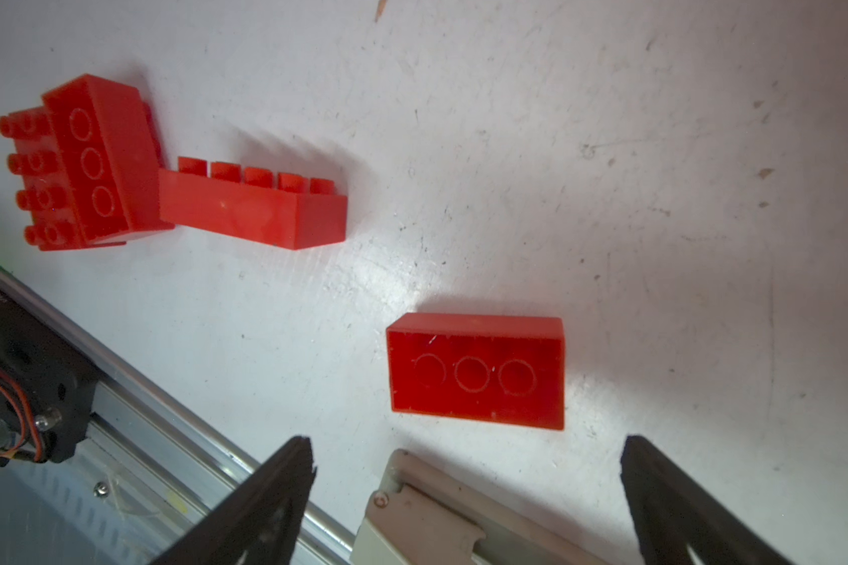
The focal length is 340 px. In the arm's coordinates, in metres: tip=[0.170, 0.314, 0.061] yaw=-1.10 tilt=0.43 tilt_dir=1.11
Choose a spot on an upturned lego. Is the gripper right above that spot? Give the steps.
Upturned lego: at (475, 374)
Where the gripper would land: (481, 403)
Offset right in the picture ≈ -0.003 m
Offset up in the picture ≈ 0.010 m
Picture right, in the arm's axes = (cos(yaw), sin(yaw)) = (cos(-1.10), sin(-1.10)) = (0.454, -0.891)
Picture up, in the arm's axes = (-sin(yaw), cos(yaw)) = (0.891, 0.454)
Move = offset right × picture right + offset up × picture up = -0.003 × (0.454, -0.891) + 0.010 × (0.891, 0.454) = (0.008, 0.007) m
New position = tip + move = (0.170, 0.314) + (0.008, 0.007) = (0.178, 0.321) m
Distance to move = √(0.008² + 0.007²) = 0.011 m
Lined up (within 0.02 m)? 0.011 < 0.02, so yes
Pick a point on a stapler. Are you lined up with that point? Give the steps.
Stapler: at (427, 525)
Where the gripper would land: (481, 403)
Offset right in the picture ≈ -0.023 m
Offset up in the picture ≈ -0.054 m
Picture right, in the arm's axes = (cos(yaw), sin(yaw)) = (cos(-1.10), sin(-1.10)) = (0.454, -0.891)
Picture up, in the arm's axes = (-sin(yaw), cos(yaw)) = (0.891, 0.454)
Move = offset right × picture right + offset up × picture up = -0.023 × (0.454, -0.891) + (-0.054) × (0.891, 0.454) = (-0.059, -0.004) m
New position = tip + move = (0.170, 0.314) + (-0.059, -0.004) = (0.111, 0.310) m
Distance to move = √((-0.059)² + (-0.004)²) = 0.059 m
Lined up (within 0.02 m)? 0.059 ≥ 0.02, so no
